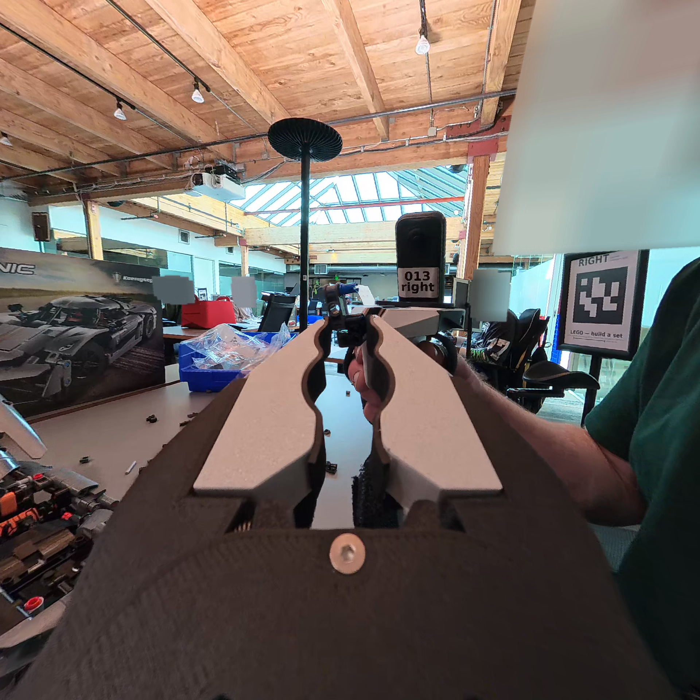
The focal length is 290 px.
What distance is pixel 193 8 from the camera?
2.444 metres

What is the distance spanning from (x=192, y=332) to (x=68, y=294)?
2.200 m

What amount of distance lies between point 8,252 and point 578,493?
0.788 metres

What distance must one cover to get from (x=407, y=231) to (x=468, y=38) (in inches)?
150.42

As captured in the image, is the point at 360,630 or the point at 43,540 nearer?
the point at 360,630

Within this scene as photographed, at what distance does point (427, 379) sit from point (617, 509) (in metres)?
0.318

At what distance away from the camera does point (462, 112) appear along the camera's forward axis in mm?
3613

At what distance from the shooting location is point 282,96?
11.616 feet

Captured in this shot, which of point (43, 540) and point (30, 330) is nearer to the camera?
point (43, 540)

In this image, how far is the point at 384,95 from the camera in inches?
136.94

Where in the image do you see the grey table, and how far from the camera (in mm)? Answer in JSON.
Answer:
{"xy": [113, 435], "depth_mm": 420}

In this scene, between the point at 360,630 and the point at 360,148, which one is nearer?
the point at 360,630

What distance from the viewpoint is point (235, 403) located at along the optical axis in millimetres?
84

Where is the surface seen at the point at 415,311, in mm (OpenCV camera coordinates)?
(41, -24, 183)

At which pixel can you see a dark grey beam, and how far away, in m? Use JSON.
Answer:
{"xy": [335, 303], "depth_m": 0.141}

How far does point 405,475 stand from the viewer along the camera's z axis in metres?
0.067

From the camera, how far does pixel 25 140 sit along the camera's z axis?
4.216 meters

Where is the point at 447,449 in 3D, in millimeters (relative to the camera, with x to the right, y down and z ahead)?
(24, 24, 71)

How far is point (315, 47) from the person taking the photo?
286.2 cm
